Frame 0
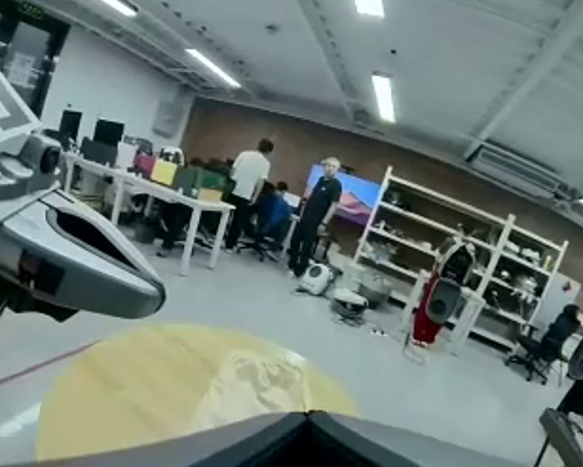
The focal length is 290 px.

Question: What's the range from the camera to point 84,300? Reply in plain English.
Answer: Approximately 0.14 m.

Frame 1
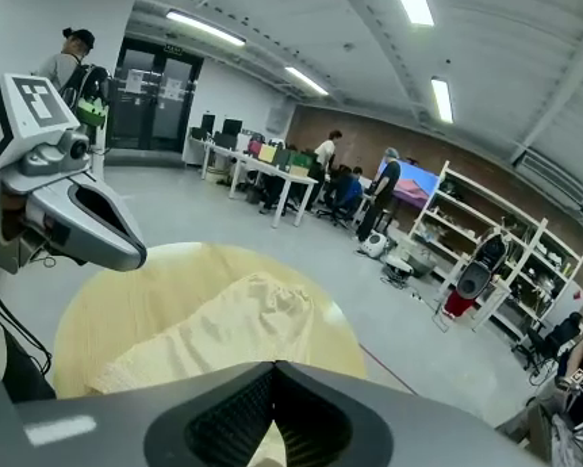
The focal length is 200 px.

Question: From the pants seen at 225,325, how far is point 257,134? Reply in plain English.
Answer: Looks like 3.48 m.

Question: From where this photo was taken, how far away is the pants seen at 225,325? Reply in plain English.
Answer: The depth is 0.33 m.

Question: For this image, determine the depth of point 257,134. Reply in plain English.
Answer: About 3.27 m from the camera.

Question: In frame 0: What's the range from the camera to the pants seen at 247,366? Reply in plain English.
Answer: Roughly 0.53 m from the viewpoint.

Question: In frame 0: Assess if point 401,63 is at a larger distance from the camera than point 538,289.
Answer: Nope

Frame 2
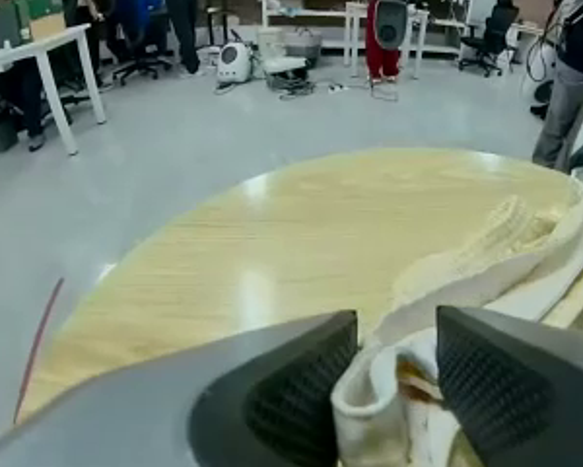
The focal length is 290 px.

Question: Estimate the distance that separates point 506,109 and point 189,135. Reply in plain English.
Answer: Looks like 2.78 m.

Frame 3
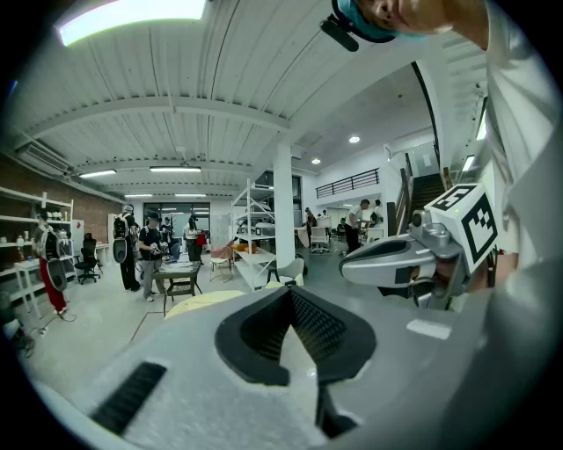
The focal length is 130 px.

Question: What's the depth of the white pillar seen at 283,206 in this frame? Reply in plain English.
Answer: It's about 2.17 m away.

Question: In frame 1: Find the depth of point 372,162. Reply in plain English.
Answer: Roughly 4.62 m from the viewpoint.

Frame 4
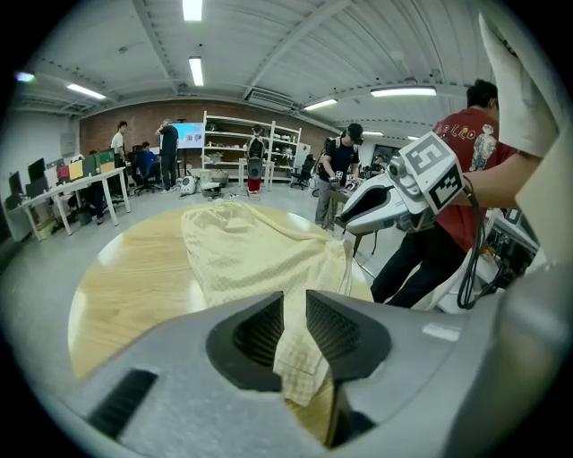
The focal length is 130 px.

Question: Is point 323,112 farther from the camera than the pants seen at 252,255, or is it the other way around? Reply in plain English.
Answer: That would be point 323,112.

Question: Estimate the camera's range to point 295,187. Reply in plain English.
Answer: It's about 4.41 m away.

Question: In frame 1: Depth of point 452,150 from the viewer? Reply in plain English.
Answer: 3.50 m, roughly.

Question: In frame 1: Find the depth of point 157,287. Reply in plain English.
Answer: It's roughly 0.37 m from the lens.

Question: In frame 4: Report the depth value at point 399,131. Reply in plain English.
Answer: That's 3.34 m.

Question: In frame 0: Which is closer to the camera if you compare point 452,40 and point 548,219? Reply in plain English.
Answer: It looks like point 452,40 is nearer.

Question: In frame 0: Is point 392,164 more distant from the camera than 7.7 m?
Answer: Nope

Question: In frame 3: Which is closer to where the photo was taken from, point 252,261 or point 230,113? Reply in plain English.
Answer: Pretty sure it's point 230,113.

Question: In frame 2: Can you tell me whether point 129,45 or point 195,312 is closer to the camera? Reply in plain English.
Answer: The nearer one is point 195,312.

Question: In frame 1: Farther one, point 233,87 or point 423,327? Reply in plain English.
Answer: Point 233,87 is further.

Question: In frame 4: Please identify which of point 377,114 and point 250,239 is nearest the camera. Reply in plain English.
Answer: Going with point 250,239.

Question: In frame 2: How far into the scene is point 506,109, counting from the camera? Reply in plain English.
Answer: Its depth is about 2.09 m.

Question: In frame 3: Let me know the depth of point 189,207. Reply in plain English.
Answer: 5.00 m from the camera.

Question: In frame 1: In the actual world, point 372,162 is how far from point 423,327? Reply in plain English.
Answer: Looks like 3.86 m.

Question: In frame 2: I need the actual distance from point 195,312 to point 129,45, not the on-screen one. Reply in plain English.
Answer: Somewhere around 3.67 m.

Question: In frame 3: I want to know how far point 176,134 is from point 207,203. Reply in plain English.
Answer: I'd say 4.04 m.

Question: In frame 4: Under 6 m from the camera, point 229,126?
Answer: Yep

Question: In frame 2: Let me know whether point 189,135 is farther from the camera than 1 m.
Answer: Yep

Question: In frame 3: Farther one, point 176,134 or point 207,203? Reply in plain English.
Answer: That would be point 207,203.

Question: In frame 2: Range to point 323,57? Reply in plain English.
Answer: Looks like 3.36 m.

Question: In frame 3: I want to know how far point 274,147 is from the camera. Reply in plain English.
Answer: 2.31 m, roughly.

